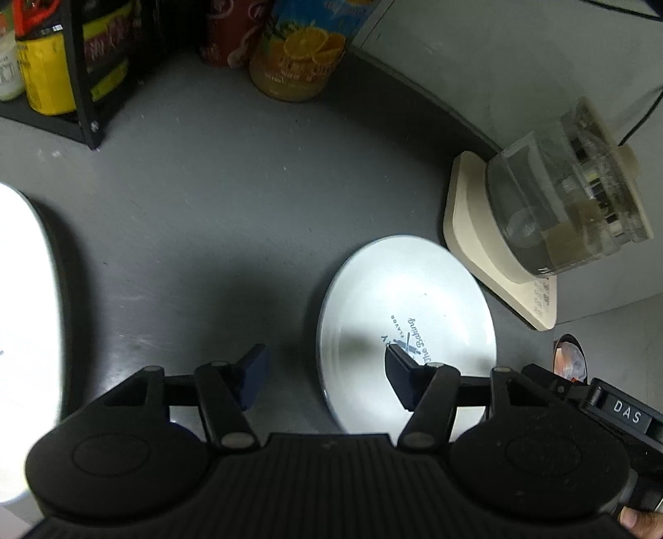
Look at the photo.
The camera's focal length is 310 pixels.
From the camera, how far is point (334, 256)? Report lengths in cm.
approx. 23.5 centimeters
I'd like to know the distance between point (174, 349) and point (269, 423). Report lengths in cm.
approx. 7.7 centimeters
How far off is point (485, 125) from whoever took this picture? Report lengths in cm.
approx. 31.2 centimeters
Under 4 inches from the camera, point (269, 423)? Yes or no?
no
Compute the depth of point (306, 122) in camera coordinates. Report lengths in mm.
approx. 260 millimeters
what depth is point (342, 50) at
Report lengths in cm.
approx. 21.1 centimeters
